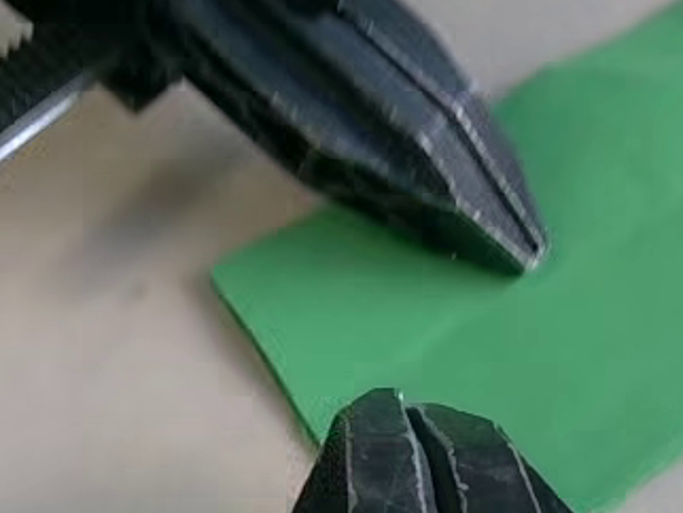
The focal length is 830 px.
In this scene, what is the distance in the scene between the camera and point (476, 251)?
0.454 feet

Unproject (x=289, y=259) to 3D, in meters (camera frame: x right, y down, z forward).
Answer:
(-0.009, 0.001, 0.152)

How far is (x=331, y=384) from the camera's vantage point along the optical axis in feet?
0.44

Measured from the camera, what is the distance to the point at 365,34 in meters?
0.14

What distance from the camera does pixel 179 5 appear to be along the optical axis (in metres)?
0.14

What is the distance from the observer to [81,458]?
0.14 metres

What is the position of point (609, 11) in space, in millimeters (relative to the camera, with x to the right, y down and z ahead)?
(57, -52, 179)

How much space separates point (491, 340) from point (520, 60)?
0.07 metres

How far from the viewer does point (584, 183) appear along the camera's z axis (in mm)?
149

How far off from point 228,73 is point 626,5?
0.303 ft

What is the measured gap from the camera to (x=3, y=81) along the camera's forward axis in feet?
0.45

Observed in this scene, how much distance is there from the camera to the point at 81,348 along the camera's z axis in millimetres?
149

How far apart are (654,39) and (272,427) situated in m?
0.11

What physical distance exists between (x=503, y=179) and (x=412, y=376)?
1.38 inches

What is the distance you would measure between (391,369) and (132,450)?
4.5 cm

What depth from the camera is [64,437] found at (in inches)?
5.49

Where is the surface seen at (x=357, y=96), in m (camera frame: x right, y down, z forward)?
(0.002, -0.025, 0.131)
